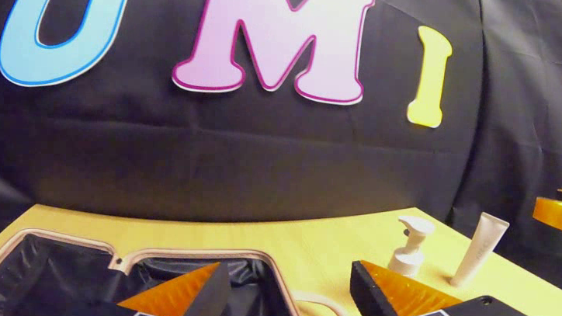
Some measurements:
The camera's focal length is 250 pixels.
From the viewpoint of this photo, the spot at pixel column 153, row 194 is 452 mm away.
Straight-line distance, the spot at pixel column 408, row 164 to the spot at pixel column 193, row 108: 533 mm.
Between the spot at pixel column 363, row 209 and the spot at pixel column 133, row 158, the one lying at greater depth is the spot at pixel column 363, row 209.
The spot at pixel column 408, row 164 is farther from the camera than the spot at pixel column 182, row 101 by 216 mm.
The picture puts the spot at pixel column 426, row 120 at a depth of 556 mm.
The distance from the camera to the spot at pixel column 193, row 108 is 386 mm.
